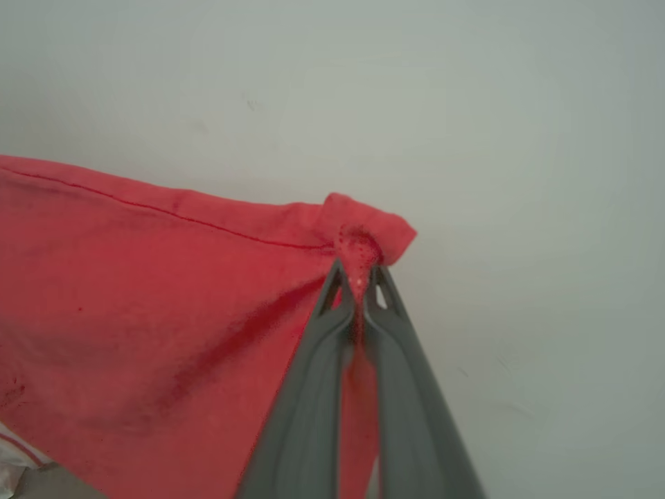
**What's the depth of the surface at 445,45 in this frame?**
0.186 metres

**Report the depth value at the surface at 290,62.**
0.215 metres

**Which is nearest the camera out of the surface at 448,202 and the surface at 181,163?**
The surface at 448,202

